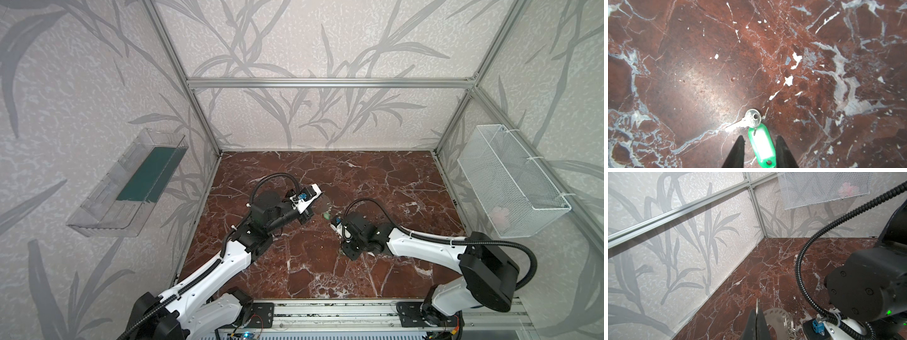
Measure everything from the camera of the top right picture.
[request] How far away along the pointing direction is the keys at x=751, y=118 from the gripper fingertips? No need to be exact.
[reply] That'd be 3 centimeters.
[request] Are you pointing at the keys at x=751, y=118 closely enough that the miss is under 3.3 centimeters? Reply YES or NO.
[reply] YES
